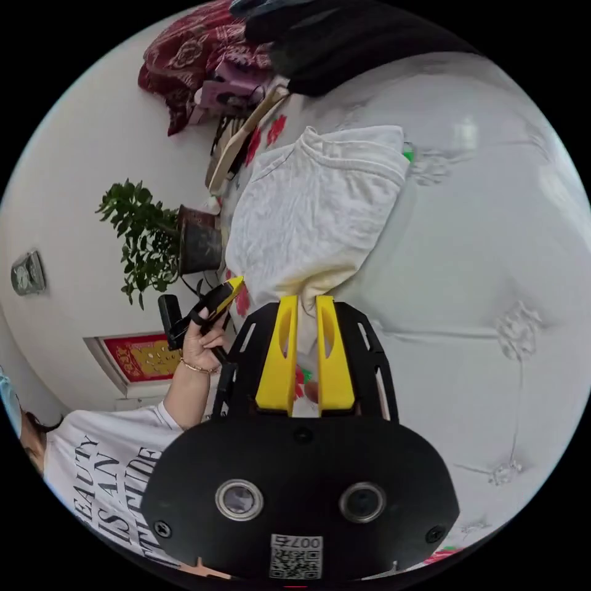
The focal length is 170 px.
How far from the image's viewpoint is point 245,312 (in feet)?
1.271
